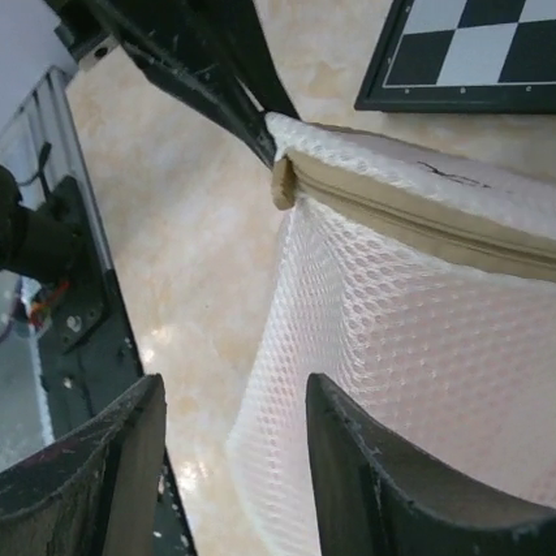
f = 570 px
Q1. How far forward, along the gripper's axis, is the tan zipper at x=443, y=232 from the tips of the jaws?
A1. 2.8 cm.

Q2. Check: the laundry bag at x=470, y=278 lies to the left of the end effector?
1: Yes
2: No
A2. 2

Q3. What direction, left or right, puts the gripper in line with the tan zipper at x=443, y=232?
1: right
2: left
A3. 1

Q4. Estimate how much forward motion is left before the fingertips come level with the laundry bag at x=470, y=278.
1: 0.9 cm
2: 2.0 cm
A4. 2

